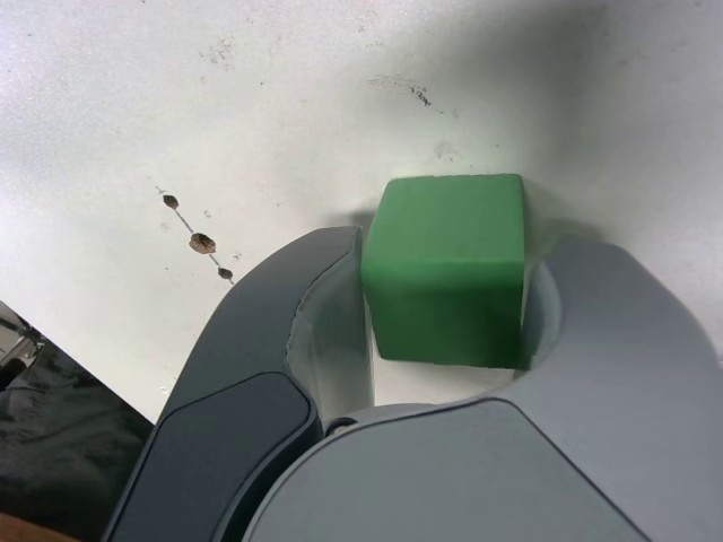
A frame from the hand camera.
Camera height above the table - 0.120m
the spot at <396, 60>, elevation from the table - 0.000m
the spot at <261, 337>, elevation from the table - 0.072m
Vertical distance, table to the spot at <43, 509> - 0.038m
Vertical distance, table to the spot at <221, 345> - 0.075m
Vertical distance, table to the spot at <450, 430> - 0.088m
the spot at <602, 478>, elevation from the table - 0.092m
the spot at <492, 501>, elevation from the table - 0.097m
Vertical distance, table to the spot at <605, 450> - 0.088m
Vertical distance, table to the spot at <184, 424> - 0.092m
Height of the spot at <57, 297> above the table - 0.000m
